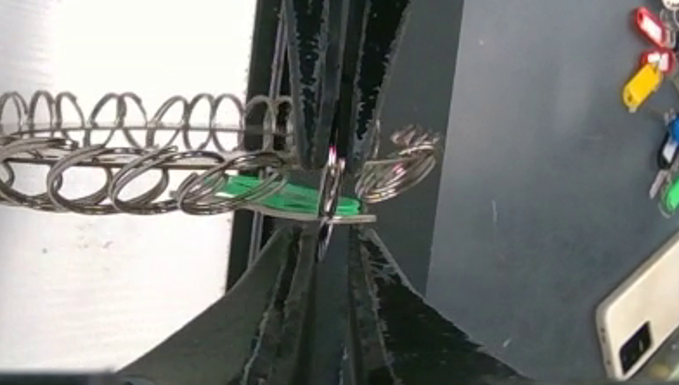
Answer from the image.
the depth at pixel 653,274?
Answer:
67.7 cm.
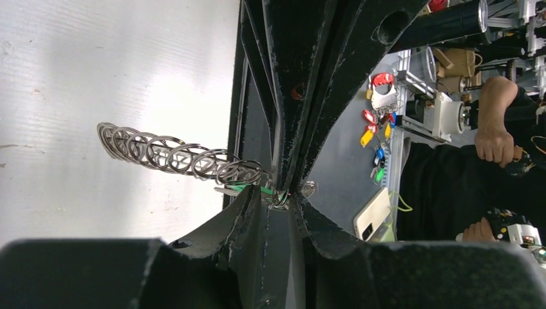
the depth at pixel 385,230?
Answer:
72.7 cm.
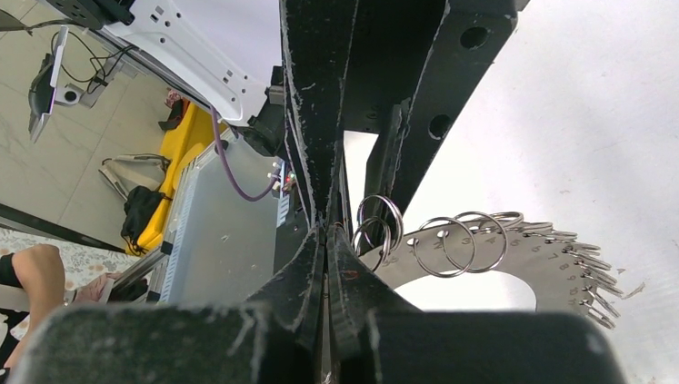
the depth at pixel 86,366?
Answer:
3.0 cm.
